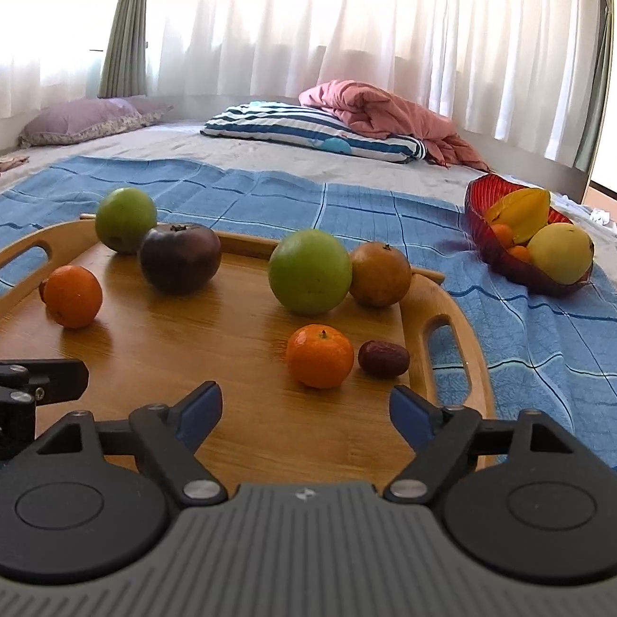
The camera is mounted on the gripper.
**Putting the dark purple fruit seen at (x=179, y=257) and the tangerine seen at (x=319, y=356) in a lunchbox without changing their sideways order in the image, on which side does the dark purple fruit seen at (x=179, y=257) end up: left or right?**
left

**Suppose the picture is drawn on a screen starting at its top row. Which shows up first, the dark purple fruit seen at (x=179, y=257) or the tangerine seen at (x=319, y=356)?**
the dark purple fruit

**Suppose something hits the tangerine seen at (x=319, y=356) on the side next to the dark purple fruit seen at (x=179, y=257). Does the tangerine seen at (x=319, y=356) move right or left in the image?**
right

